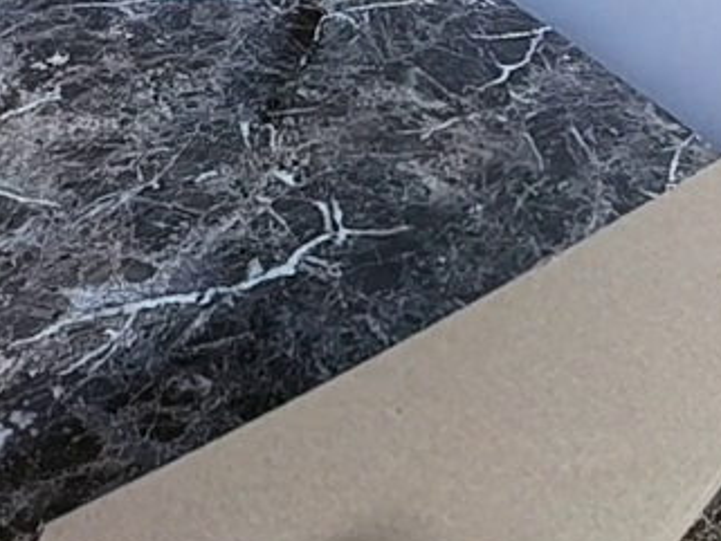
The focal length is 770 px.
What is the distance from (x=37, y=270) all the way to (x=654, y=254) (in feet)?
0.900

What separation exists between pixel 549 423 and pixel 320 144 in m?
0.352

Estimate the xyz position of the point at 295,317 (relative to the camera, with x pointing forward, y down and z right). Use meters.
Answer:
(0.373, 0.023, -0.032)

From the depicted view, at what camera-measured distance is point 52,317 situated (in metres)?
0.327

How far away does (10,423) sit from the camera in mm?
288

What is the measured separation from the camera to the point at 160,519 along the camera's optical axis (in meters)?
0.105

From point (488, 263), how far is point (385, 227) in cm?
6.3

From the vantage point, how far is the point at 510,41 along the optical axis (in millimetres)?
648

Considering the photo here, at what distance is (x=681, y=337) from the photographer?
0.161 m

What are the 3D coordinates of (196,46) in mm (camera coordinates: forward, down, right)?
(496, -148, -112)

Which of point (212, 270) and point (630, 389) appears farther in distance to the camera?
point (212, 270)

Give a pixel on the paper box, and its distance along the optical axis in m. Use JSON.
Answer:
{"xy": [533, 447], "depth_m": 0.130}

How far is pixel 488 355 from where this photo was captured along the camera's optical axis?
0.474 ft

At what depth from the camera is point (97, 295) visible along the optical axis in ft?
1.129

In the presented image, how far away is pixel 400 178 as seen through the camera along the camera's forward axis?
47.0 centimetres

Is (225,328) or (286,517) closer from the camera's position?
(286,517)

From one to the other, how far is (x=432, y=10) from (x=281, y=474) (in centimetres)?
59.0

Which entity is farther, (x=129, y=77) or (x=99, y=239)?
(x=129, y=77)
